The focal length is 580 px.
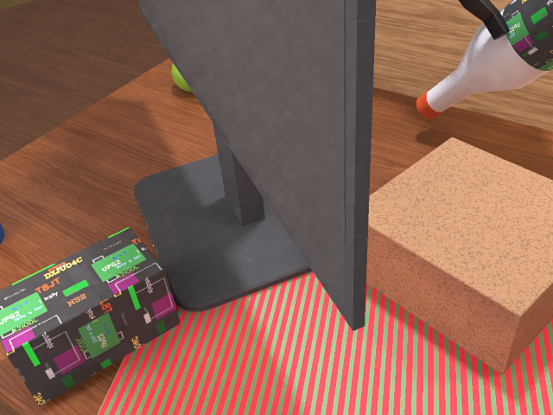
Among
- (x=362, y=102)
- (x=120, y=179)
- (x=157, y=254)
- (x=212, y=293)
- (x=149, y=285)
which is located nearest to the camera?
(x=362, y=102)

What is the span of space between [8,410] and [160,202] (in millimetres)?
884

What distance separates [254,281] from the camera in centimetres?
53.7

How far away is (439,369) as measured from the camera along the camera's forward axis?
46.3cm

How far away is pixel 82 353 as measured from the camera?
46.4 cm

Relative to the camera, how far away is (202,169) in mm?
679

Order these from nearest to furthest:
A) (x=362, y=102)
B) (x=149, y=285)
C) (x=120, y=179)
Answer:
(x=362, y=102) → (x=149, y=285) → (x=120, y=179)

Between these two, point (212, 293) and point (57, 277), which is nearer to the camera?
point (57, 277)

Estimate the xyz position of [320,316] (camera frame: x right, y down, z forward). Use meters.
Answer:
(0.039, 0.097, 0.513)

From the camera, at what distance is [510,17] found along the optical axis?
538 millimetres

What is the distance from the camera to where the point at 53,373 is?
456 mm

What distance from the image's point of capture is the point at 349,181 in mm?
273

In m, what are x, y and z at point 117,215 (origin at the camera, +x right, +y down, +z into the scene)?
(-0.176, 0.009, 0.642)

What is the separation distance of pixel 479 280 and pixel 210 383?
22.7 centimetres

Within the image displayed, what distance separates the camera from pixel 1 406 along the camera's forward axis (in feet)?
4.138

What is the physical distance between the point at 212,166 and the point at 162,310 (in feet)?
0.758

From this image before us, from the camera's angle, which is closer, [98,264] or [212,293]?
[98,264]

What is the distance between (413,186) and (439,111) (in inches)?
7.10

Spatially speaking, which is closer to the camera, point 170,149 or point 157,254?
point 157,254

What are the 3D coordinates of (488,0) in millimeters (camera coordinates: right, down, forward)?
(195, -190, 532)

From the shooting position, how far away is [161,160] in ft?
2.352

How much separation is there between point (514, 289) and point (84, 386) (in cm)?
34.8

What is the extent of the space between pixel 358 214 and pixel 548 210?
0.281m
